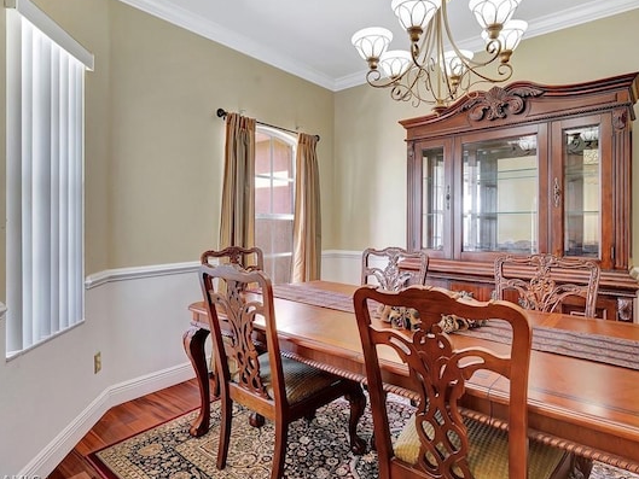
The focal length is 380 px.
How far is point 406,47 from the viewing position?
3284 millimetres

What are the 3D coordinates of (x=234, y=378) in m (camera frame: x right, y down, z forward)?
(-0.40, 0.67, 1.85)

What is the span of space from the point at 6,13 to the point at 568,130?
10.0ft

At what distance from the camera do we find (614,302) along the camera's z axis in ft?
6.95

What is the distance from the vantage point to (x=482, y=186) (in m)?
2.88

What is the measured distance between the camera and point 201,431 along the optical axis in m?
2.15

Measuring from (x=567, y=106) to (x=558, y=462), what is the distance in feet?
7.16

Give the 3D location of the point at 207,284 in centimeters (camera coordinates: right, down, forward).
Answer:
(-50, 20, 173)

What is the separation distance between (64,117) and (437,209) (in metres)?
2.56

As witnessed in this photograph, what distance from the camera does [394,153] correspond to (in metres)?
3.75

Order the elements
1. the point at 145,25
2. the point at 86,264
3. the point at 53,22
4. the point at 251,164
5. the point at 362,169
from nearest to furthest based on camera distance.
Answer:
the point at 53,22 < the point at 86,264 < the point at 145,25 < the point at 251,164 < the point at 362,169

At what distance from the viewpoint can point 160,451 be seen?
6.66 ft

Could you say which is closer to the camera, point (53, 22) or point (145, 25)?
point (53, 22)

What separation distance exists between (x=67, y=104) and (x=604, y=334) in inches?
112

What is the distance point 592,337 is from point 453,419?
833mm

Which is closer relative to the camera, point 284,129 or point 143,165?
point 143,165

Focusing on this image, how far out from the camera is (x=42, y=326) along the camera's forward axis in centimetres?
191

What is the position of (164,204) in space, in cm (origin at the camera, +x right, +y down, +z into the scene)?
(-112, -26, 285)

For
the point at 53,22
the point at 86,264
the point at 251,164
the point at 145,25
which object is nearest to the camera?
the point at 53,22

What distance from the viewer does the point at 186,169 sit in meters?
2.96

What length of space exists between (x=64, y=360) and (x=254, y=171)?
6.22ft

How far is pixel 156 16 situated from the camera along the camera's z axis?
2.78m

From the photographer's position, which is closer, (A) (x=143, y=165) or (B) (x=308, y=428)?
(B) (x=308, y=428)
